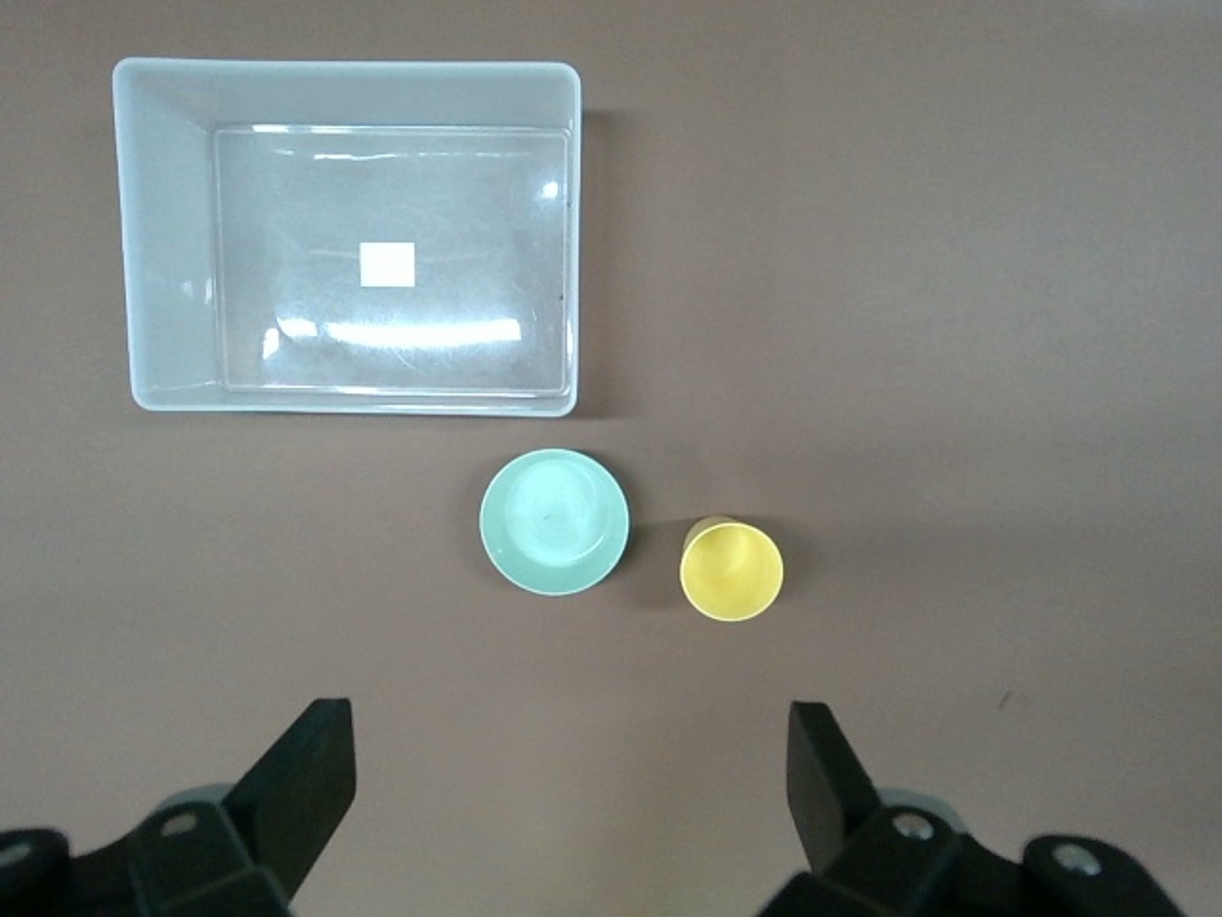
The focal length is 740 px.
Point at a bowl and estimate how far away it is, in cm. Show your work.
Pixel: (556, 522)
Endpoints: (480, 522), (629, 522)
Size in pixels = 629 - 480 = 149 px
Physical size ~ 12.4 cm
Depth = focal length * physical size / size in pixels = 740 * 12.4 / 149 = 61.6 cm
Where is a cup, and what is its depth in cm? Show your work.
Pixel: (730, 570)
Endpoints: (678, 569), (783, 569)
Size in pixels = 783 - 678 = 105 px
Physical size ~ 8.0 cm
Depth = focal length * physical size / size in pixels = 740 * 8.0 / 105 = 56.4 cm
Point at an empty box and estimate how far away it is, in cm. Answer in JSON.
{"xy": [163, 230], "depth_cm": 55.3}
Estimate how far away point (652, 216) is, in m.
0.61
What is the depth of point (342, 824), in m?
0.67
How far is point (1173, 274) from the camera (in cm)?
61.2
